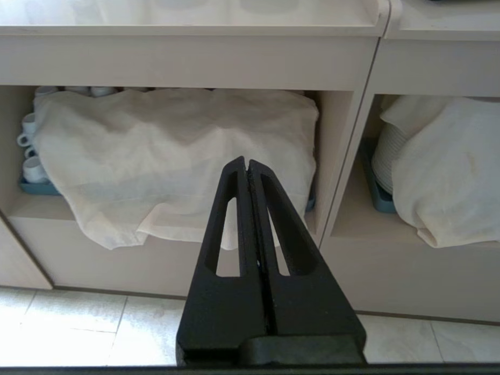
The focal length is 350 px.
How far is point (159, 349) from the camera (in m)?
1.058
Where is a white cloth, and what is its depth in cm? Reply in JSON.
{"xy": [136, 148], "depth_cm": 83.6}
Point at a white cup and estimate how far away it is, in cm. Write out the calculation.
Location: (35, 175)
Endpoints: (27, 158), (39, 183)
Span in the image = sqrt((39 - 27)^2 + (183 - 158)^2) = 28 px
True span: about 7.3 cm
Depth = focal length * true span / span in the image = 350 * 7.3 / 28 = 91.2 cm
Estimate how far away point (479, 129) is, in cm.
69.8
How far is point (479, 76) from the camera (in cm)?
51.9
